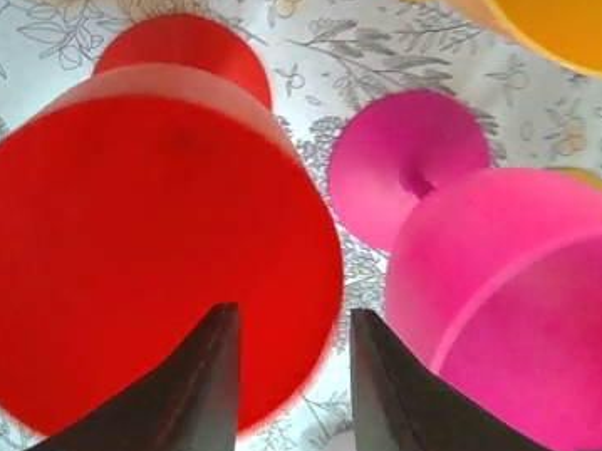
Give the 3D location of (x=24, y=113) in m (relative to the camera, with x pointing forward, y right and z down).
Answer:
(0.292, -0.112, -0.045)

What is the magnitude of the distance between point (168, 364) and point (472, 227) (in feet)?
0.308

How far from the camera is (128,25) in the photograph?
11.23 inches

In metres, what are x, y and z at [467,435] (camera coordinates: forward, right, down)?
(0.082, 0.019, 0.024)

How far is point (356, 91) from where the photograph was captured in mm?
307

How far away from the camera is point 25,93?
0.951 ft

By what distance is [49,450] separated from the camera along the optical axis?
7.7 cm

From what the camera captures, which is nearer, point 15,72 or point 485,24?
point 485,24

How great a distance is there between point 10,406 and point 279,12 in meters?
0.193

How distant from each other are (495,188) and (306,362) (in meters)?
0.072

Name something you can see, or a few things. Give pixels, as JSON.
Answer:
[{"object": "red glass", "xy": [133, 240]}]

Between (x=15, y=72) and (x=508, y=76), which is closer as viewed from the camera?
(x=15, y=72)

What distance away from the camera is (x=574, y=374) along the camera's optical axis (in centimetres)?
20.2

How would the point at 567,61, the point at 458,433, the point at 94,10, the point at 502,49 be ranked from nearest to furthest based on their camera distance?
the point at 458,433 < the point at 567,61 < the point at 94,10 < the point at 502,49

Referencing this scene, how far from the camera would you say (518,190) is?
185 mm

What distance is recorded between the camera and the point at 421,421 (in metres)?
0.087

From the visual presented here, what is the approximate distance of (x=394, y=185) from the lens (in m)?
0.323
